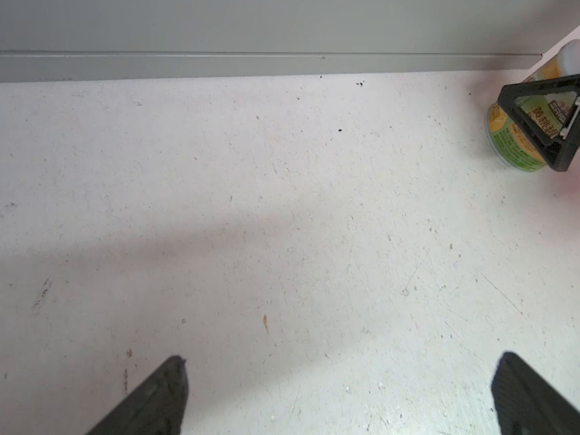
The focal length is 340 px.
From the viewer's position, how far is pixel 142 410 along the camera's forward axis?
0.272 ft

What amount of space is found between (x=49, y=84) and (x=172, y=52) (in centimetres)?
6.8

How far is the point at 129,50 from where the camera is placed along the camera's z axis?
0.199 m

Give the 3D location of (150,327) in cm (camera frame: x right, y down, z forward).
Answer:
(-6.8, 5.0, 18.7)

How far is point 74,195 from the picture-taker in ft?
0.638

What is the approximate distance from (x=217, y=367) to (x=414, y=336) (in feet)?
0.402

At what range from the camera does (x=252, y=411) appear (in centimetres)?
18.8

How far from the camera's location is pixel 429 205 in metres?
0.251

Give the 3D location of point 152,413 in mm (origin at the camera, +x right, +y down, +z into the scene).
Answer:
(-30, 41, 87)

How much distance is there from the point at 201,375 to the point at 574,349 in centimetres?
28.1

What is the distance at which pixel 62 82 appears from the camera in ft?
0.683

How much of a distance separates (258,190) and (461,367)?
6.89 inches

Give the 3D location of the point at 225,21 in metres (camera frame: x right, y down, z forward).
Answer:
(-0.036, -0.107, 0.194)

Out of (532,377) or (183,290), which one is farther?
(183,290)

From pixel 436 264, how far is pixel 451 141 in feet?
0.353

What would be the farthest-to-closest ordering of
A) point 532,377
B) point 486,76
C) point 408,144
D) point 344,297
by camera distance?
point 486,76
point 408,144
point 344,297
point 532,377

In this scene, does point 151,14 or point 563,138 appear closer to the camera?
point 151,14

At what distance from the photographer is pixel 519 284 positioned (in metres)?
0.254

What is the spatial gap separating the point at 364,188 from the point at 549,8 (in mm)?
224

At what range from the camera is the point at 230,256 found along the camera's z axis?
20.5 cm

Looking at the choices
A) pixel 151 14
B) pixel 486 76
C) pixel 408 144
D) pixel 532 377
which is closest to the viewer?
pixel 532 377

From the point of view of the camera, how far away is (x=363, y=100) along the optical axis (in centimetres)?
26.2

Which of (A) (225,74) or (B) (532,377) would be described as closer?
(B) (532,377)
